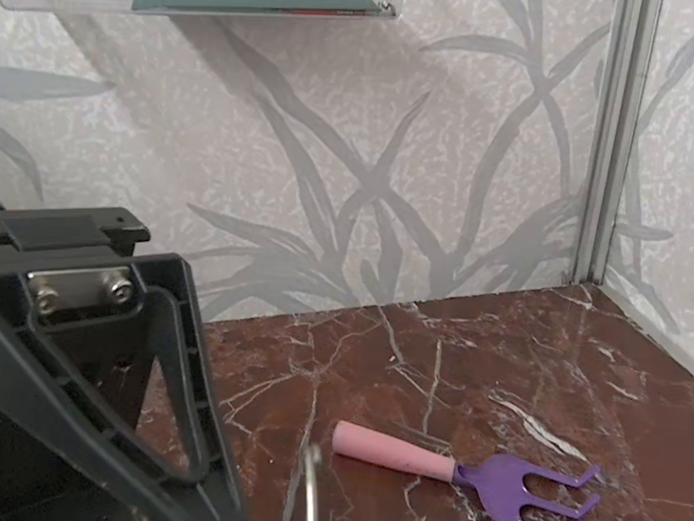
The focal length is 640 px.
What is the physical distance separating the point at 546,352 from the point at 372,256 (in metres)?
0.233

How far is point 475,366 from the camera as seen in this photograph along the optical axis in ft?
2.237

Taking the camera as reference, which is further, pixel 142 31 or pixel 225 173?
pixel 225 173

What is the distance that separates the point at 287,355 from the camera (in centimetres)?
68.4

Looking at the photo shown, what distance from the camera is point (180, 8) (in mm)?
535

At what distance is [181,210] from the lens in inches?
28.93

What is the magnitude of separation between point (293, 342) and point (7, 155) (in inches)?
14.26

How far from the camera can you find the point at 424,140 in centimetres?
76.8

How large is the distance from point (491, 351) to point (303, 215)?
260 millimetres

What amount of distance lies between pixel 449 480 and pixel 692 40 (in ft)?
1.621

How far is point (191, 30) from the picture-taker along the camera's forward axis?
0.652m

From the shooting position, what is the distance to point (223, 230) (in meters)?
0.756

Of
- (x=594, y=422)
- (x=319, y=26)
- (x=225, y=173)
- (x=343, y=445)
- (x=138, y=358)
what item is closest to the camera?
(x=138, y=358)

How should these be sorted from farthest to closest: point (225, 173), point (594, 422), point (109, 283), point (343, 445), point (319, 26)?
point (225, 173) > point (319, 26) > point (594, 422) > point (343, 445) > point (109, 283)

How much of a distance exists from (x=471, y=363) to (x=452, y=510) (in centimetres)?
18.7

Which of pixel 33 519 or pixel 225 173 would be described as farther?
pixel 225 173

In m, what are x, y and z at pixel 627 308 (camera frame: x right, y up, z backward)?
(0.336, -0.052, -0.813)

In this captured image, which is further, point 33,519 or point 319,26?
point 319,26

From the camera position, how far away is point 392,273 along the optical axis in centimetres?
83.6

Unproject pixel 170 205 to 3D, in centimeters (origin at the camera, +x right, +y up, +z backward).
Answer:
(-20.7, 6.0, -72.9)

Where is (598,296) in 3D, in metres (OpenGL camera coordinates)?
(0.300, -0.039, -0.809)

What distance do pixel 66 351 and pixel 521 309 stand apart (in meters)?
0.681

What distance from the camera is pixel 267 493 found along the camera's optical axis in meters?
0.528
